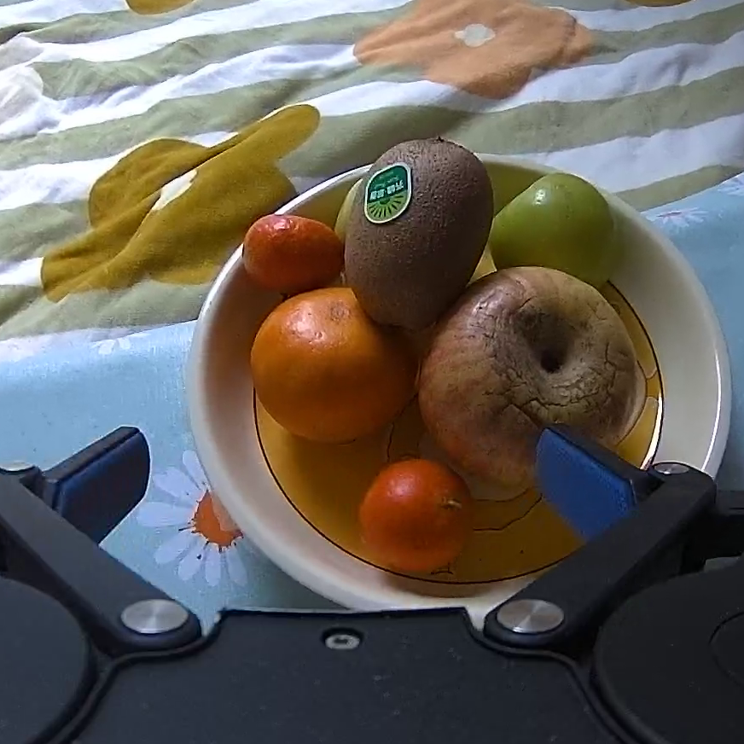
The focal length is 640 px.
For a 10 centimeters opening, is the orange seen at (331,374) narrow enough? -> yes
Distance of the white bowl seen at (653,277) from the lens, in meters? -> Close to 0.238 meters.
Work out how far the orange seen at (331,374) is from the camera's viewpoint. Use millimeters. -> 201 millimeters, roughly.
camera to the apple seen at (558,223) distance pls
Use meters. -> I'd estimate 0.230 meters.
